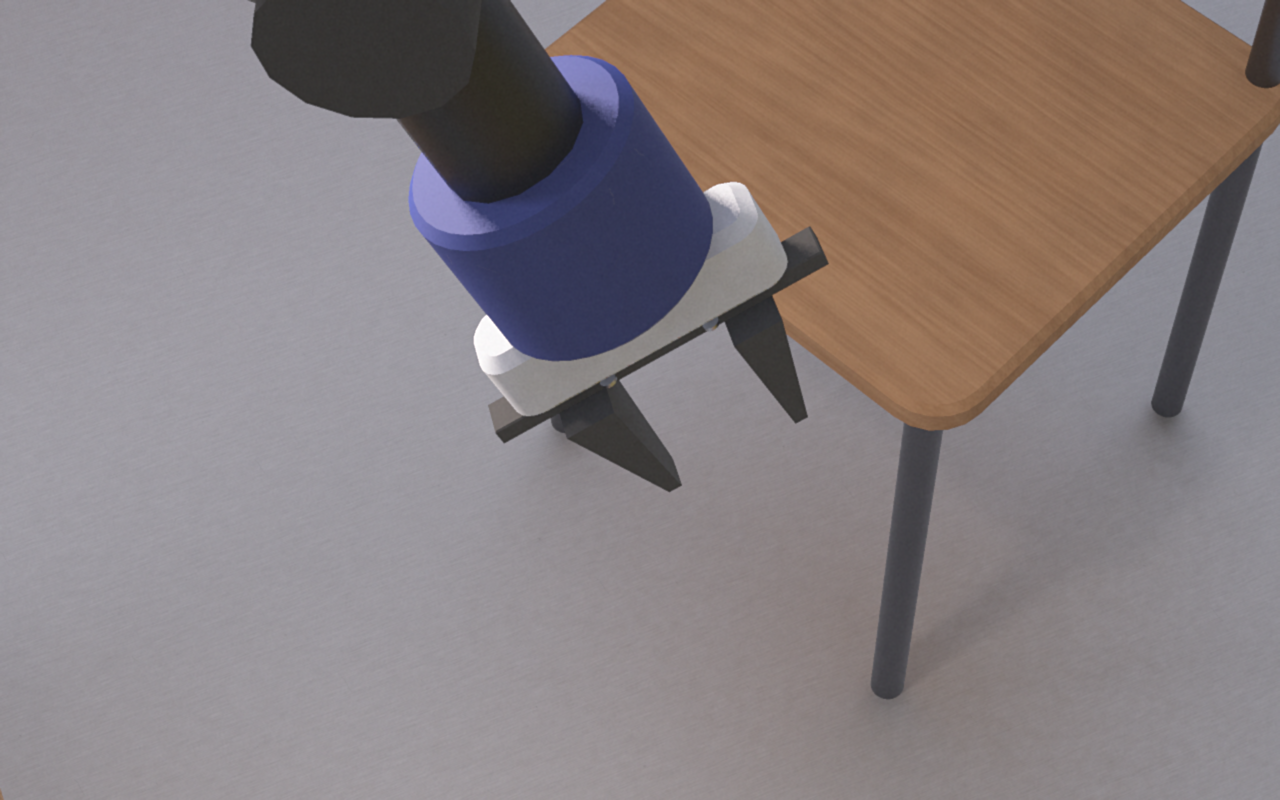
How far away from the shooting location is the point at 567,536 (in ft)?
7.140

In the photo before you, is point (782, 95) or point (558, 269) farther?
point (782, 95)

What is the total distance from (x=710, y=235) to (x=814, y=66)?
1.196 metres

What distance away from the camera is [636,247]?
660 mm

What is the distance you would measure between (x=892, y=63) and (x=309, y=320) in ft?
2.254

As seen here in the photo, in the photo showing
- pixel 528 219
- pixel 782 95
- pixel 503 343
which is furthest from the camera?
pixel 782 95

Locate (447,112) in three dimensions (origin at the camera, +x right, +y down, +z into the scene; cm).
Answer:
(-4.9, -7.3, 63.1)

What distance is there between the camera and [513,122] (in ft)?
2.092

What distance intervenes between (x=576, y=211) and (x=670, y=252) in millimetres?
36

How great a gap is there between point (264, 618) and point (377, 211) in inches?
17.22

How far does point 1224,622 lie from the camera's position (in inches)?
83.37

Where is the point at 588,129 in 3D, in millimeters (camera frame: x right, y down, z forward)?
(-14, -71, 655)

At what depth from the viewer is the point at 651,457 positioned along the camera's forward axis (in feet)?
2.424

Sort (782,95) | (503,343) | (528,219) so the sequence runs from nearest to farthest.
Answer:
1. (528,219)
2. (503,343)
3. (782,95)

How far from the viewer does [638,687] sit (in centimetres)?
209.8

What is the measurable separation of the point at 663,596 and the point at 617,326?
4.869 feet

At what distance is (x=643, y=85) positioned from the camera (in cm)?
185.2

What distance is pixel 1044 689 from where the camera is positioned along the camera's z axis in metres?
2.088

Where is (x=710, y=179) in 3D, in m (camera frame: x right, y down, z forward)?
(0.051, -0.159, 1.805)

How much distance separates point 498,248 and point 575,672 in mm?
1483

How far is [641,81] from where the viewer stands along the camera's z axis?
1.854 m

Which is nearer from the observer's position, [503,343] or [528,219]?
[528,219]

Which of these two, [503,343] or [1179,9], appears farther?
[1179,9]
